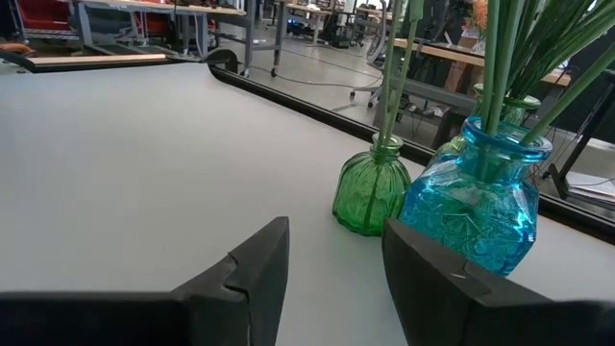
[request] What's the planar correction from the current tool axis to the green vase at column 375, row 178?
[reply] 44 mm right, then 38 mm down
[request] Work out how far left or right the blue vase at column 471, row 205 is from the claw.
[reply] 76 mm right
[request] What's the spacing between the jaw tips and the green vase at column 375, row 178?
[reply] 155 mm
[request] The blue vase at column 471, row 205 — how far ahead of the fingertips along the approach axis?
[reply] 53 mm
